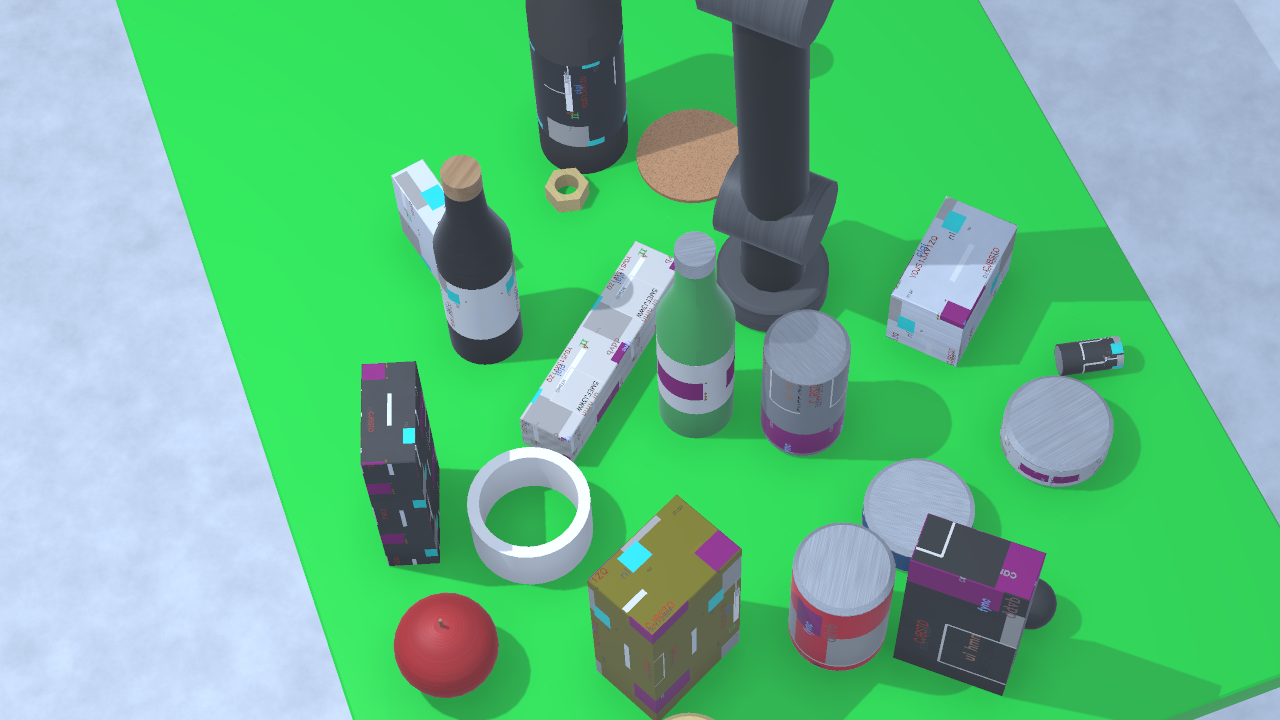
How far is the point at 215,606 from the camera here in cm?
262.3

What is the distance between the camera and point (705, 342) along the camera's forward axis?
5.625ft

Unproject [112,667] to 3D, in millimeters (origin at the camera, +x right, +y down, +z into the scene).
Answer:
(-590, 344, 2589)

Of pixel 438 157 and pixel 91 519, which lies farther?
pixel 91 519

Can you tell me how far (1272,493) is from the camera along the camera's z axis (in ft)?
8.728

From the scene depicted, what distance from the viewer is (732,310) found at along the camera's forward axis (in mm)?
1728

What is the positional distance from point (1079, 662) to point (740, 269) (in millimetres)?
414

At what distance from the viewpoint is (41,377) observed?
109.44 inches

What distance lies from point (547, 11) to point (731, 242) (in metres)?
0.245

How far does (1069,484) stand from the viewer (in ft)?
5.909

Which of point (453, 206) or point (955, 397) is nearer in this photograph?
point (453, 206)

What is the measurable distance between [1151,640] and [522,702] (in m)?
0.475

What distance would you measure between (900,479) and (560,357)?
11.20 inches

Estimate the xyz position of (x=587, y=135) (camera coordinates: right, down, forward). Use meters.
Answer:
(-0.044, -0.186, 1.920)

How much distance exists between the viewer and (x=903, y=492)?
1.770 metres

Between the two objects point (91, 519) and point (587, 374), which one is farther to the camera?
point (91, 519)

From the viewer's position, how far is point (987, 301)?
1873 mm
